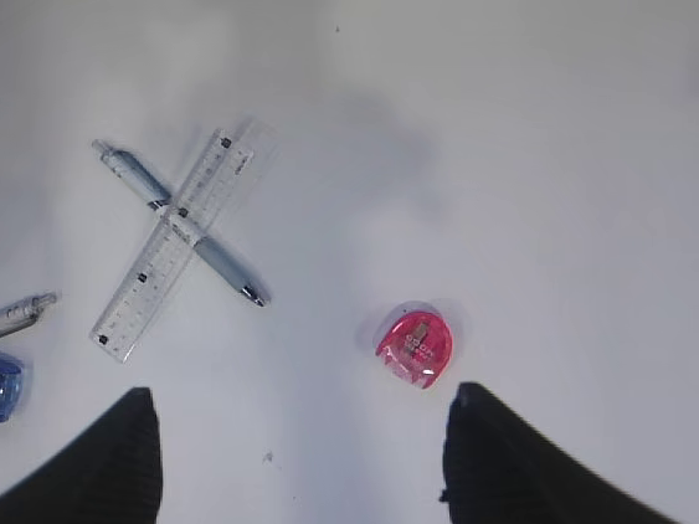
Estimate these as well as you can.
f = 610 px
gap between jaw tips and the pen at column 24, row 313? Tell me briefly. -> Estimated at 32.6 cm.
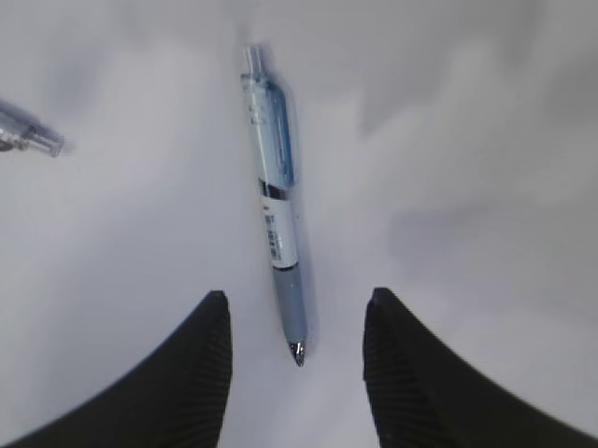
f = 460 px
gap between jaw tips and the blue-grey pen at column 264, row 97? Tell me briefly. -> Estimated at 9.4 cm.
